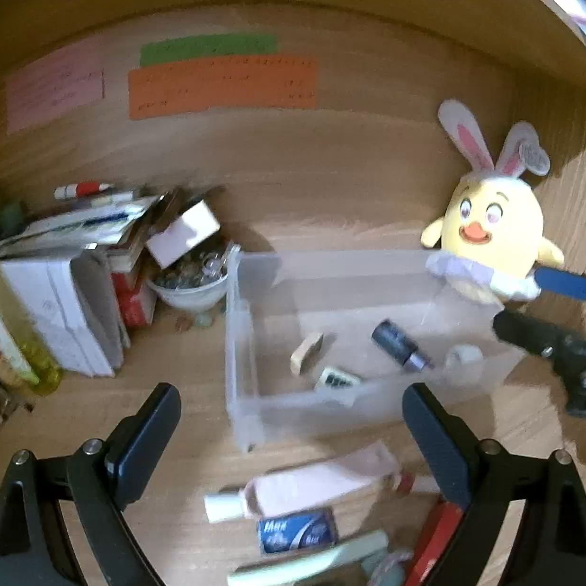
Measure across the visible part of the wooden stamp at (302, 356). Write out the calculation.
True size: about 4.4 cm
Edges: (291, 371), (320, 332)
Apparent size = sqrt((320 - 291)^2 + (371 - 332)^2) = 49 px
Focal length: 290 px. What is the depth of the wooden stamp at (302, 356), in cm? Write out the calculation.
Distance from the camera = focal length * true size / apparent size = 290 * 4.4 / 49 = 26.0 cm
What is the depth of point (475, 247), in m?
0.299
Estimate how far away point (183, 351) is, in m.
0.278
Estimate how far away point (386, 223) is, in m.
0.393
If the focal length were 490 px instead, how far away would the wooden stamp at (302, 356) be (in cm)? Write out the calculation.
Distance from the camera = focal length * true size / apparent size = 490 * 4.4 / 49 = 44.0 cm
